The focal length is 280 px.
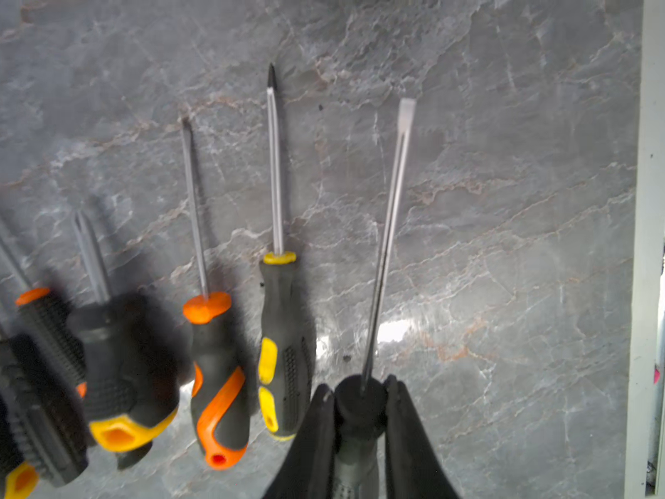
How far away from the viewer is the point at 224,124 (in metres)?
0.12

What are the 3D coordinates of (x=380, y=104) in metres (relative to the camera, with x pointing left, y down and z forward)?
(-0.021, -0.058, 0.119)

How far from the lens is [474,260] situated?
13.5 centimetres

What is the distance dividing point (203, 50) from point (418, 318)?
0.15 meters

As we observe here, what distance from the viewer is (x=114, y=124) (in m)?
0.12

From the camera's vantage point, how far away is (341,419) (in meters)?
0.08

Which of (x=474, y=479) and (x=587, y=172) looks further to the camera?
(x=474, y=479)

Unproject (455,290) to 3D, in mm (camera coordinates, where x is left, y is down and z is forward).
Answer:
(-64, 20, 140)

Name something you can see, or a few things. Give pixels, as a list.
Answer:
- flat-blade screwdriver [387,241]

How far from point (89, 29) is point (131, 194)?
0.06 metres

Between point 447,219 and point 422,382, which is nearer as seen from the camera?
point 447,219

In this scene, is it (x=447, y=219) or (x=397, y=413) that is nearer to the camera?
(x=397, y=413)

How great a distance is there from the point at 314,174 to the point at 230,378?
0.10m

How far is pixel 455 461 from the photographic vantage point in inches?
6.62

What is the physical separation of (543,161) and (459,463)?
0.17 metres

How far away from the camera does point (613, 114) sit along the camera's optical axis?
0.12 metres

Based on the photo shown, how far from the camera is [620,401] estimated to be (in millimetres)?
156

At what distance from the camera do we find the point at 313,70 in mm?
116
